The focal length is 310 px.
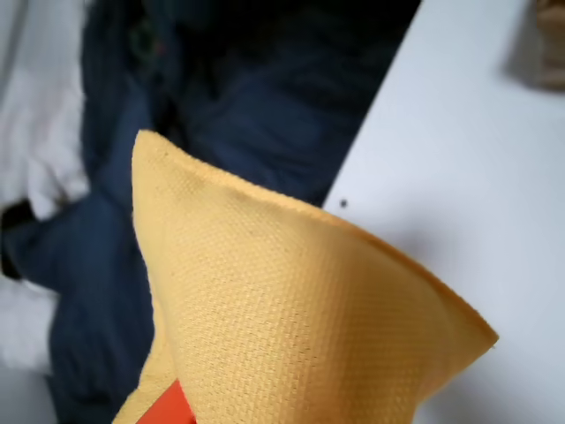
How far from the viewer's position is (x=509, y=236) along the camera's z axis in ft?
0.72

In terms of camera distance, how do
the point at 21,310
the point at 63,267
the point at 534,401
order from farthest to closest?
the point at 21,310 > the point at 63,267 > the point at 534,401

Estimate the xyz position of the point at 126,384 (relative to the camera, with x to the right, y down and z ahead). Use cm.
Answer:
(-28.4, 31.0, 56.7)

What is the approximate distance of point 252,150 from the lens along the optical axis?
419 millimetres

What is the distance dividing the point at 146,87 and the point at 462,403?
68.1 centimetres

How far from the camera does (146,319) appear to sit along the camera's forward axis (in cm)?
53.5

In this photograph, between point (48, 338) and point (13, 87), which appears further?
point (13, 87)

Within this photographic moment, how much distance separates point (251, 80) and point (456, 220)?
0.33 meters

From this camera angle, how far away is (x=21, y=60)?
92.5cm

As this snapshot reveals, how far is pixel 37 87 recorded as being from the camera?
37.51 inches

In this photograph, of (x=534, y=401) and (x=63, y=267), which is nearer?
(x=534, y=401)

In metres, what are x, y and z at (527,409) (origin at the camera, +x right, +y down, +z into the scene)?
(0.164, 0.128, 0.198)

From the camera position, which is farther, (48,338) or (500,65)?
(48,338)

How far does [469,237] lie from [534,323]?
70 millimetres

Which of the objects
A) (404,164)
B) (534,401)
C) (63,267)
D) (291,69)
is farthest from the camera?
(63,267)

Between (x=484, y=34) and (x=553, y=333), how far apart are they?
23.6cm

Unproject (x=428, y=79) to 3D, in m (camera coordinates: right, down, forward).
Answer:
(0.134, -0.125, 0.278)

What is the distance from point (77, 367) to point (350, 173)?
0.70 metres

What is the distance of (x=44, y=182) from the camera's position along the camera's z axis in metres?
0.95

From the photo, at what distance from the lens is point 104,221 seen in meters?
0.57

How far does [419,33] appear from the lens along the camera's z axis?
0.29 meters

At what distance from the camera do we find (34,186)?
95.9 cm

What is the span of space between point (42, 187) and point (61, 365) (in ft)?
1.82
